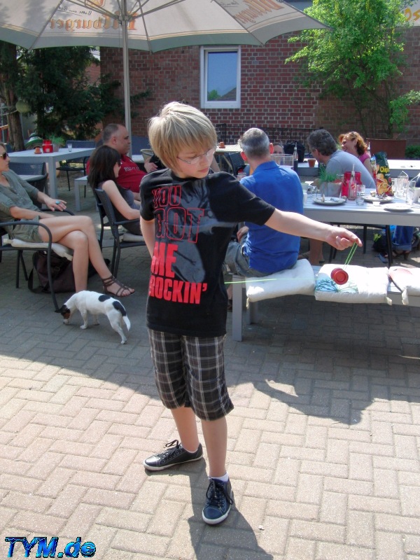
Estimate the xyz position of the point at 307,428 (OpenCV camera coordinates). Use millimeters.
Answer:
(530, 807, 2980)

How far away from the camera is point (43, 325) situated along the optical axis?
14.3 ft

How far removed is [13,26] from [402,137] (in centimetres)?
846

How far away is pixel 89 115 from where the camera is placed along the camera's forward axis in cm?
1272

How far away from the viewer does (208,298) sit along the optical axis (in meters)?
2.12

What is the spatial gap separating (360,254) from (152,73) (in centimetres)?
883

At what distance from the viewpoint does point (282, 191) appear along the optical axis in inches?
148

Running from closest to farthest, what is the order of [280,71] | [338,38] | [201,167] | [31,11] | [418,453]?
[201,167] < [418,453] < [31,11] < [338,38] < [280,71]

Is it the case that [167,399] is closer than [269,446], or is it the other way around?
[167,399]

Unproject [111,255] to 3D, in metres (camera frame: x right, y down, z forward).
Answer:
(-1.11, -0.27, 6.21)

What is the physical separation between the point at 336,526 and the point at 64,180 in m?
10.6

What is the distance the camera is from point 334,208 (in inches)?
176

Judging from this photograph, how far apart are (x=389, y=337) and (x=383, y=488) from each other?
1816 mm

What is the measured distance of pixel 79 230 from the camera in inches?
186

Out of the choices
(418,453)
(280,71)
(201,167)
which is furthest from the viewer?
(280,71)

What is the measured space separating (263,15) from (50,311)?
12.9ft

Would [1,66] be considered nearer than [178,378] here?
No

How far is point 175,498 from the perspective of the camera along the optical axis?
8.08 ft

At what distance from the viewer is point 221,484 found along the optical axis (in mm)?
2373

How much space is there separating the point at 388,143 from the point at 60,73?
7097 mm

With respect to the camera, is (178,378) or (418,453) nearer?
(178,378)

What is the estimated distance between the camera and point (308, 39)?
11195 millimetres

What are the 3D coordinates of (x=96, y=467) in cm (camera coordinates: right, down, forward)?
(-55, 91, 268)
